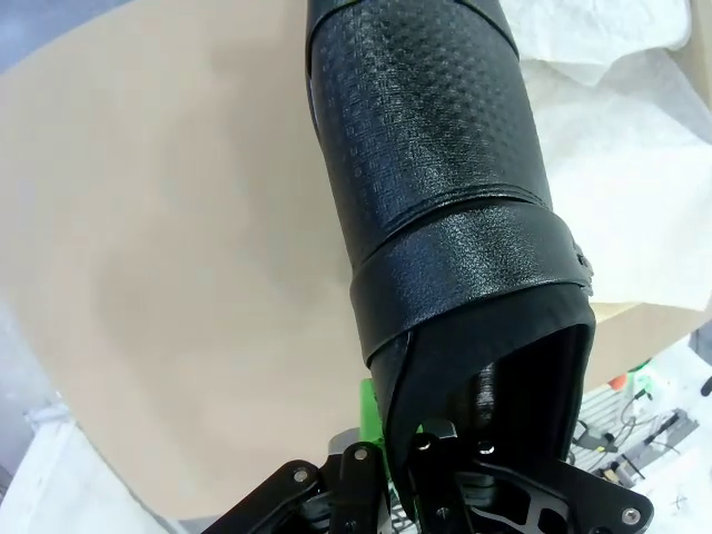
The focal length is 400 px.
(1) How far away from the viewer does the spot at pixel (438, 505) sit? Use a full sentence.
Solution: In camera coordinates, the spot at pixel (438, 505) has a depth of 0.08 meters.
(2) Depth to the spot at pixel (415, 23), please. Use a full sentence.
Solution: The camera is separated from the spot at pixel (415, 23) by 0.10 meters.
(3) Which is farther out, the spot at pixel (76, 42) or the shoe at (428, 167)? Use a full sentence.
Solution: Of the spot at pixel (76, 42) and the shoe at (428, 167), the one with the larger depth is the spot at pixel (76, 42).
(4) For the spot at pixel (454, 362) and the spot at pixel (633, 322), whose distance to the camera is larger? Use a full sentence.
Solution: Comparing the spot at pixel (454, 362) with the spot at pixel (633, 322), the object at greater depth is the spot at pixel (633, 322).
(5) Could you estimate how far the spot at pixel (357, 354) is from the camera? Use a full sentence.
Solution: The spot at pixel (357, 354) appears at a camera distance of 0.42 meters.
